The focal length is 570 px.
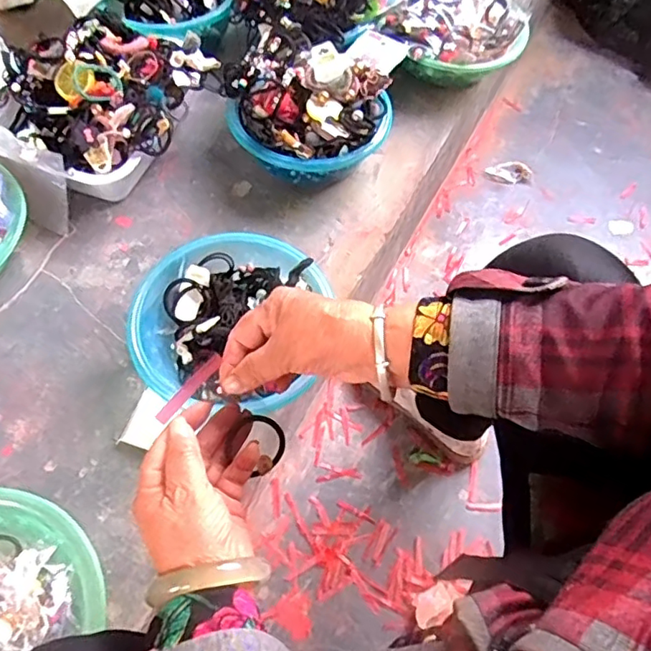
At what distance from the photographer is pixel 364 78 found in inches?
30.59

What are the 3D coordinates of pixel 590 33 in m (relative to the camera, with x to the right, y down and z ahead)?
(0.616, -0.680, 1.319)

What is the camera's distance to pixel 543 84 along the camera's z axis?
4.114 feet

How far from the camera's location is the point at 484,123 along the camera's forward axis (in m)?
1.18

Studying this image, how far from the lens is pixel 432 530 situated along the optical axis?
2.552 ft

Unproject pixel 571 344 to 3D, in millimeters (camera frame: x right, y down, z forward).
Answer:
(143, 11, 328)

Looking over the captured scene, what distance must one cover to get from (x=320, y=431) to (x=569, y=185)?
70.1 cm

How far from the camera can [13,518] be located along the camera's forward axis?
21.25 inches

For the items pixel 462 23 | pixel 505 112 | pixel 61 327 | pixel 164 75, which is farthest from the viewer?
pixel 505 112

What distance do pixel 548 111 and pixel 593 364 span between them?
3.476 ft

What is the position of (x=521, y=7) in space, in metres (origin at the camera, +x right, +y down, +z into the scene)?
(0.315, -0.510, 0.910)

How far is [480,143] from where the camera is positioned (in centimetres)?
115.0

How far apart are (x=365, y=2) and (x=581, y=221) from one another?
1.827 feet

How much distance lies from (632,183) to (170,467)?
1.10 m

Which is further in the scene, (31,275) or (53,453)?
(31,275)

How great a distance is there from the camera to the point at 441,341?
1.140ft

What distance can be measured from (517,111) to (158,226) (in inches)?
33.00

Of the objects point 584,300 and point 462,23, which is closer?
point 584,300

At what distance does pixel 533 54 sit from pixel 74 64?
101.7 centimetres

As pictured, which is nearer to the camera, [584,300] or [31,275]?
[584,300]

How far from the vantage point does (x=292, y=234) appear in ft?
2.55

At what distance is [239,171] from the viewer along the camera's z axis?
0.82 m

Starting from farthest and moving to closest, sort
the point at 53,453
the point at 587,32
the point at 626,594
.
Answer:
1. the point at 587,32
2. the point at 53,453
3. the point at 626,594
